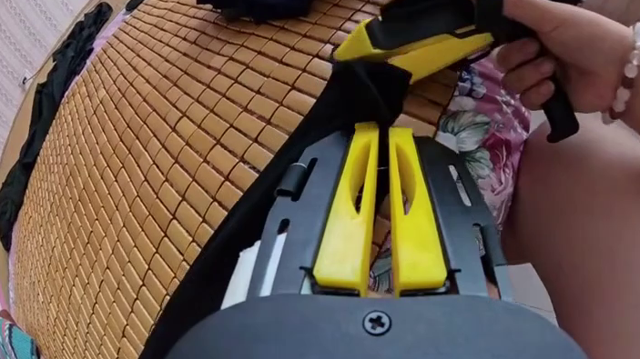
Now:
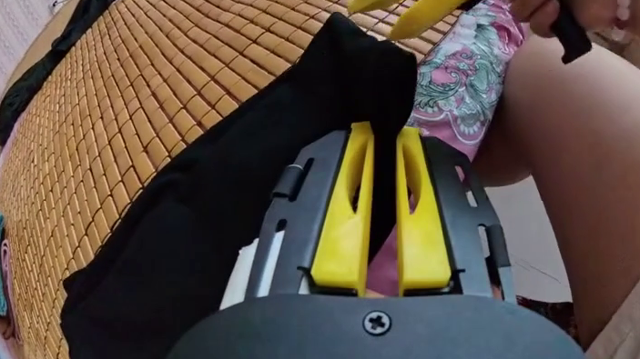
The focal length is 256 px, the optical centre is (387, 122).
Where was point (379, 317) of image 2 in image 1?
on the gripper
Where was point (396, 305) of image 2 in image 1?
on the gripper
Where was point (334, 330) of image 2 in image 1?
on the gripper
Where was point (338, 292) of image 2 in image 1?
on the gripper
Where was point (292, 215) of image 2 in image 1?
on the gripper
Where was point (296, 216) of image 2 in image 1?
on the gripper
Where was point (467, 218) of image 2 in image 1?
on the gripper
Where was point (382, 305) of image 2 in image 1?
on the gripper
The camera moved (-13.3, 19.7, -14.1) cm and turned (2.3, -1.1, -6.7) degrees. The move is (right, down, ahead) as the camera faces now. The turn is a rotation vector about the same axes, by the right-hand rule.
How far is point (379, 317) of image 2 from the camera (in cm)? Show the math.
Same point in image 1: it moves with the camera, so can't triangulate
Depth ≈ 4.7 cm
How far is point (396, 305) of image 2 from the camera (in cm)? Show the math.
Same point in image 1: it moves with the camera, so can't triangulate
Depth ≈ 4.8 cm
